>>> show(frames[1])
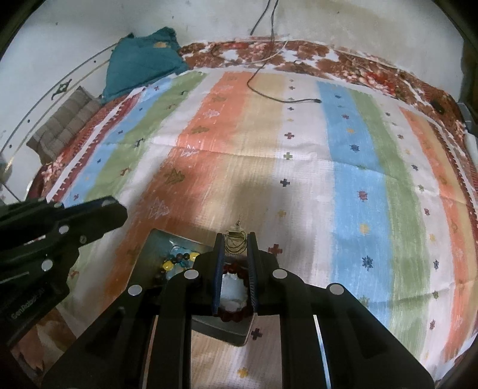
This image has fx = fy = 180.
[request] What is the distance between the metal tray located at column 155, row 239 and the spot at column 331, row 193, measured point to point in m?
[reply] 0.267
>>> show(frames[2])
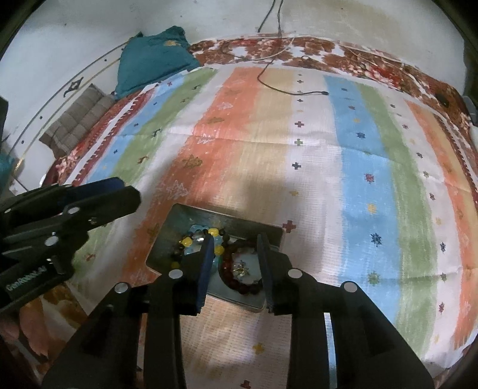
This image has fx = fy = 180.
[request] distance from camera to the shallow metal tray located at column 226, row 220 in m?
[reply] 0.218
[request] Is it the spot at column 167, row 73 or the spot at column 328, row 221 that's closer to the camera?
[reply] spot at column 328, row 221
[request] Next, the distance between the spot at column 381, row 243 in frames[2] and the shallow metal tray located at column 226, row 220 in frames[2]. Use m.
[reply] 0.237
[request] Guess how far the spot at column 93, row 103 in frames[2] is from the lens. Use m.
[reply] 0.566
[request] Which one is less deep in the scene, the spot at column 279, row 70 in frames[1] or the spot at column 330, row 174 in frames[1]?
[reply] spot at column 330, row 174 in frames[1]
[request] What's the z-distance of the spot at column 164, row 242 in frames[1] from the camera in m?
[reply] 0.218
